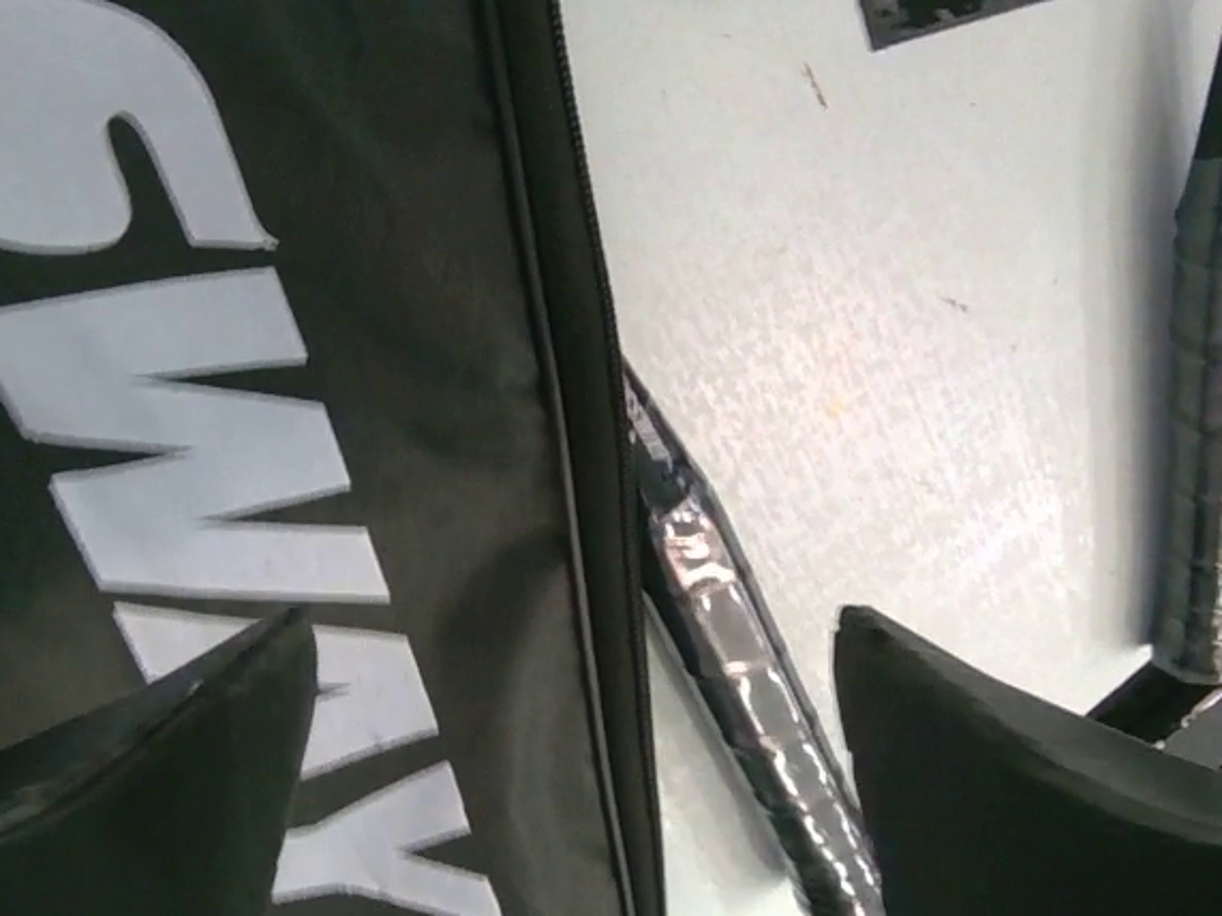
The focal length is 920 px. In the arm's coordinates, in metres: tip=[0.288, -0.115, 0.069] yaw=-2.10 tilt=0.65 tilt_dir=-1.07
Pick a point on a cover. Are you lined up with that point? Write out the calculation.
Cover: at (148, 362)
Going straight down, the gripper lands at: (498, 540)
Offset right in the picture: about -0.060 m
Offset up in the picture: about 0.039 m
Picture right, in the arm's axes = (cos(yaw), sin(yaw)) = (cos(-2.10), sin(-2.10)) = (-0.505, -0.863)
Picture up, in the arm's axes = (-sin(yaw), cos(yaw)) = (0.863, -0.505)
Move = offset right * picture right + offset up * picture up = -0.060 * (-0.505, -0.863) + 0.039 * (0.863, -0.505) = (0.064, 0.032) m
Target = tip + move = (0.288, -0.115) + (0.064, 0.032) = (0.352, -0.083) m
Length of the move = sqrt(0.064^2 + 0.032^2) = 0.072 m
Lined up (within 0.02 m)? 0.072 >= 0.02, so no
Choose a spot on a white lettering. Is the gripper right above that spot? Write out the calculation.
White lettering: at (78, 65)
Going straight down, the gripper lands at: (498, 540)
Offset right in the picture: about -0.064 m
Offset up in the picture: about 0.086 m
Picture right, in the arm's axes = (cos(yaw), sin(yaw)) = (cos(-2.10), sin(-2.10)) = (-0.505, -0.863)
Picture up, in the arm's axes = (-sin(yaw), cos(yaw)) = (0.863, -0.505)
Move = offset right * picture right + offset up * picture up = -0.064 * (-0.505, -0.863) + 0.086 * (0.863, -0.505) = (0.107, 0.012) m
Target = tip + move = (0.288, -0.115) + (0.107, 0.012) = (0.395, -0.103) m
Length of the move = sqrt(0.107^2 + 0.012^2) = 0.108 m
Lined up (within 0.02 m)? 0.108 >= 0.02, so no
